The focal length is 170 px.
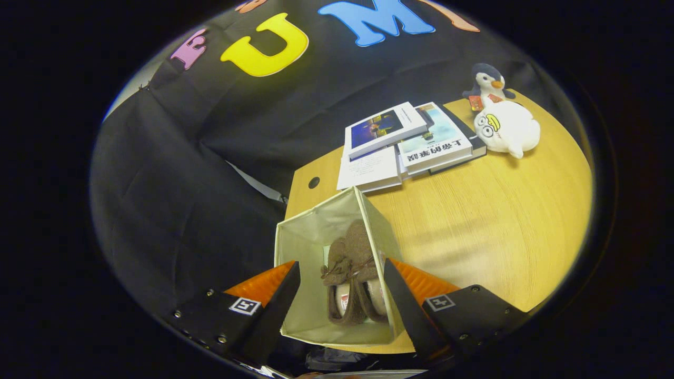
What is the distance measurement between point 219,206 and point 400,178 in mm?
762

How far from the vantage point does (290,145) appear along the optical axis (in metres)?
0.747

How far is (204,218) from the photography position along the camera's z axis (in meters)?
0.575

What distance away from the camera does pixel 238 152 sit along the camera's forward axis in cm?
75.7

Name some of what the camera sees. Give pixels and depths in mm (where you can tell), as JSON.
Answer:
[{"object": "table", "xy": [500, 226]}, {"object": "box", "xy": [310, 248], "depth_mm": 368}]

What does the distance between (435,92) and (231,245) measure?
1147 mm

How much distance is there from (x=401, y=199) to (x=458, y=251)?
7.83 inches

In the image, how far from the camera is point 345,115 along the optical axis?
0.631 meters

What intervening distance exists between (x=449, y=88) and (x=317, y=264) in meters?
0.838

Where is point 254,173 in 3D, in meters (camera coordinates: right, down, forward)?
(-0.498, -0.144, 0.887)

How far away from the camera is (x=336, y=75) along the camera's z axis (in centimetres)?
48.5

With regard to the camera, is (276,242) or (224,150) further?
(224,150)

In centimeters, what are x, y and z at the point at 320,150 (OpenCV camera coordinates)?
(-9.7, -24.4, 77.3)

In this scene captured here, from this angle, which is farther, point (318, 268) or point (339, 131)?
point (339, 131)

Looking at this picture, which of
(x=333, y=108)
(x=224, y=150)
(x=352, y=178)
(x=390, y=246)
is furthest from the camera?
(x=224, y=150)

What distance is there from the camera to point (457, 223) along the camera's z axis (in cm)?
29.3

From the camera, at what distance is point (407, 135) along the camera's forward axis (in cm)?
39.3

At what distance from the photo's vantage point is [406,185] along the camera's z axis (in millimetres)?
417
